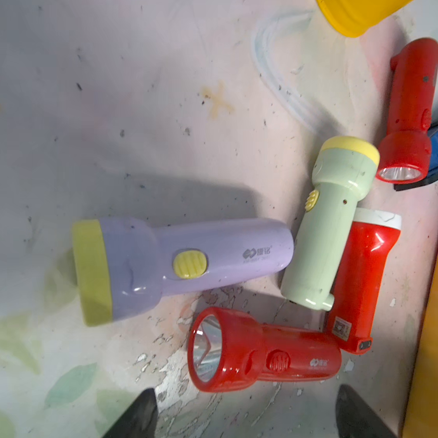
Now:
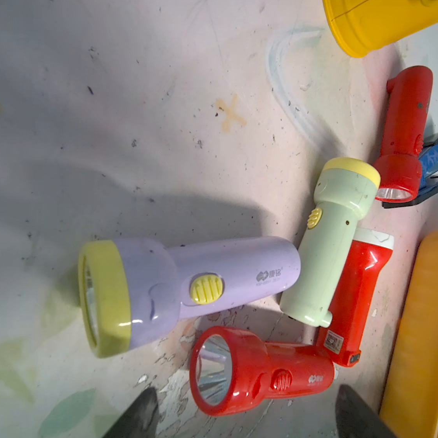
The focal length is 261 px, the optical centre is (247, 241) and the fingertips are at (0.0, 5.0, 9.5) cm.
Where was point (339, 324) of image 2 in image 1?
[346, 310]
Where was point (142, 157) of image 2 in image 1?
[131, 146]
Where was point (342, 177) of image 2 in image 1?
[337, 156]
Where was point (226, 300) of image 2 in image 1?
[213, 277]
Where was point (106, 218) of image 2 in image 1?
[99, 203]
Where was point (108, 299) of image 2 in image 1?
[87, 268]
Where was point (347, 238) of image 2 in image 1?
[346, 218]
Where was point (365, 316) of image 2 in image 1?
[374, 301]
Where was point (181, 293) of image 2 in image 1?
[164, 267]
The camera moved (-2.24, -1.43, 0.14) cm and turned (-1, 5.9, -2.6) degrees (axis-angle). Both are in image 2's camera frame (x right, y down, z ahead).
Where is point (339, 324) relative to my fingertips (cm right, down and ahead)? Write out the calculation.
Match in image 1: (346, 310)
Lens distortion: small
Without the rotation = (346, 310) rotated by (1, -5.9, 2.6) degrees = (313, 307)
Shift in x = 313 − 339 = -26 px
Pixels from centre = 313 − 247 = 66 px
Depth = (focal length × move right − pixels from centre × move ahead) ÷ shift = (261 × (-2.24) − 66 × 0.14) ÷ (-26) = (-584.64 − 9.24) ÷ (-26) = -593.88 ÷ (-26) = 22.8 cm
Right of the camera ≈ 8.1 cm
Down from the camera ≈ 6.8 cm
Offset = (right, down, depth) − fingertips = (8.1, 6.8, 22.8) − (0.0, 5.0, 9.5) = (8.1, 1.8, 13.3) cm
Between the fingers? no
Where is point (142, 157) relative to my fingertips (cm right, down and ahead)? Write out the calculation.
Match in image 1: (131, 146)
Lens distortion: small
Without the rotation = (131, 146) rotated by (1, -5.9, 2.6) degrees = (101, 129)
Shift in x = 101 − 142 = -41 px
Pixels from centre = 101 − 247 = -146 px
Depth = (focal length × move right − pixels from centre × move ahead) ÷ shift = (261 × (-2.24) − (-146) × 0.14) ÷ (-41) = (-584.64 − (-20.44)) ÷ (-41) = -564.2 ÷ (-41) = 13.8 cm
Right of the camera ≈ -5.5 cm
Down from the camera ≈ -4.1 cm
Offset = (right, down, depth) − fingertips = (-5.5, -4.1, 13.8) − (0.0, 5.0, 9.5) = (-5.5, -9.1, 4.3) cm
Between the fingers? no
